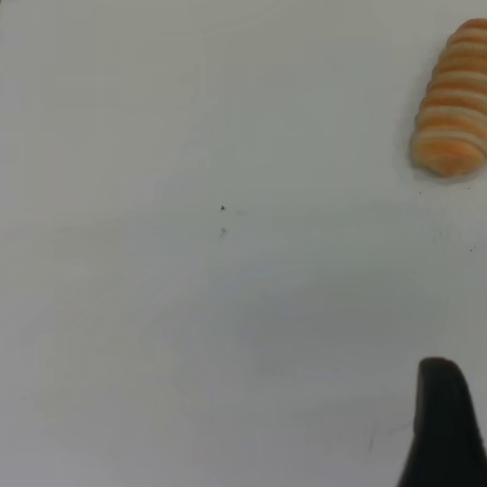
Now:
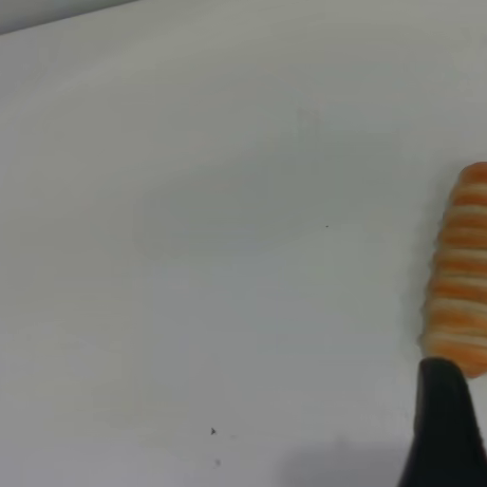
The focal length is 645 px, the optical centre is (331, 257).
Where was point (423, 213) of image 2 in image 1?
[421, 67]
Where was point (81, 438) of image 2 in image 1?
[106, 205]
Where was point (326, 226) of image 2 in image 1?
[338, 71]
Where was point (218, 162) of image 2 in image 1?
[250, 19]
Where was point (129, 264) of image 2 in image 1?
[164, 85]
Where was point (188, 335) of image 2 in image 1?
[209, 139]
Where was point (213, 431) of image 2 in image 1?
[222, 208]
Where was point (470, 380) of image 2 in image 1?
[449, 185]
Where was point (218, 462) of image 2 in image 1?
[223, 230]
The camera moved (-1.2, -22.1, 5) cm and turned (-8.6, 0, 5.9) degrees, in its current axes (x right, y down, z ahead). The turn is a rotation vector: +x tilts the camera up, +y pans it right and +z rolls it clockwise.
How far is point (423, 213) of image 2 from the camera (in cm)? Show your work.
Same point in image 1: (421, 67)
Lens distortion: small
Corrected for the turn = (421, 67) rotated by (8.6, 0, -5.9) degrees = (400, -53)
Shift in y = -53 - 213 = -266 px
Pixels from centre = -53 - 257 = -310 px
Depth = (focal length · move down - pixels from centre · move ahead) / shift = (645 · (-22.1) - (-310) · 5) / (-266) = (-14254.5 - (-1550)) / (-266) = -12704.5 / (-266) = 47.8 cm
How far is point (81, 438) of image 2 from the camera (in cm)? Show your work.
Same point in image 1: (106, 205)
Lens distortion: small
Corrected for the turn = (106, 205) rotated by (8.6, 0, -5.9) degrees = (92, 130)
Shift in y = 130 - 438 = -308 px
Pixels from centre = 130 - 257 = -127 px
Depth = (focal length · move down - pixels from centre · move ahead) / shift = (645 · (-22.1) - (-127) · 5) / (-308) = (-14254.5 - (-635)) / (-308) = -13619.5 / (-308) = 44.2 cm
